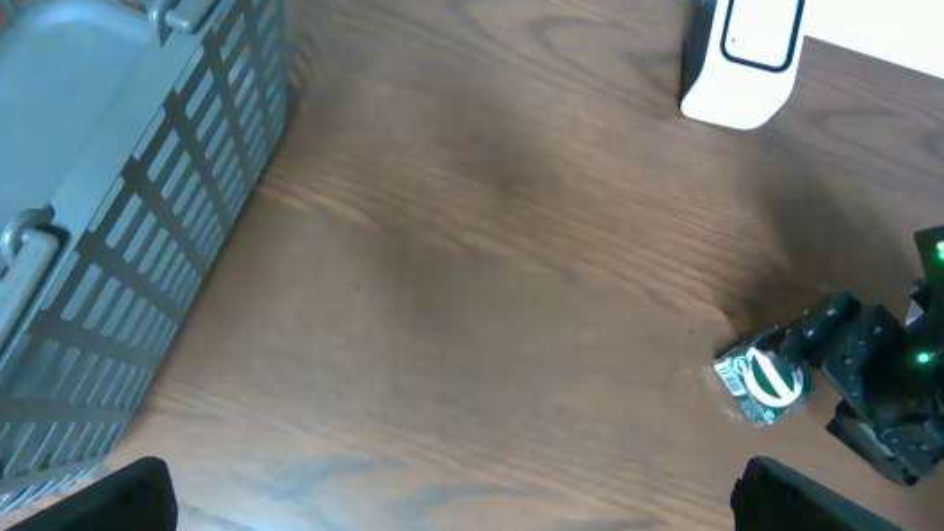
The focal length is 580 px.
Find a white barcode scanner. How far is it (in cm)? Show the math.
Location: (743, 45)
Opposite edges: (690, 37), (797, 60)
Size in the image = √((797 - 690)² + (60 - 37)²) = 109 px
True size ≈ 9.9 cm
Distance = focal length · true size / size in the image = 580 · 9.9 / 109 = 52.7 cm
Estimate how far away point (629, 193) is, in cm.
55.3
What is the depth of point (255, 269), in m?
0.486
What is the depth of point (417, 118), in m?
0.543
